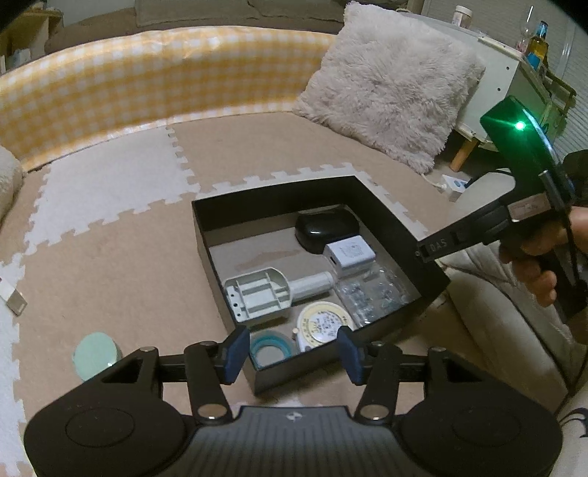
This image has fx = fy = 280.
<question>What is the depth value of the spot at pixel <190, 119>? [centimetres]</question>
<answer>Around 52.3 centimetres.</answer>
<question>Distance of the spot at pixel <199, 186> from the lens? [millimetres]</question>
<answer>Depth: 371 millimetres.</answer>
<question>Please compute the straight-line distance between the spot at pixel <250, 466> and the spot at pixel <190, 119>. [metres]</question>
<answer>Straight line: 0.649 metres.</answer>
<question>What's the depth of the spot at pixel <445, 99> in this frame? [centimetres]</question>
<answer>It's about 42.7 centimetres away.</answer>
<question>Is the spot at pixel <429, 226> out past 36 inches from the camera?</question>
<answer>No.</answer>
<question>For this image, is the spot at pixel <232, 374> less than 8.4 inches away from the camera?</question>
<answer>Yes.</answer>
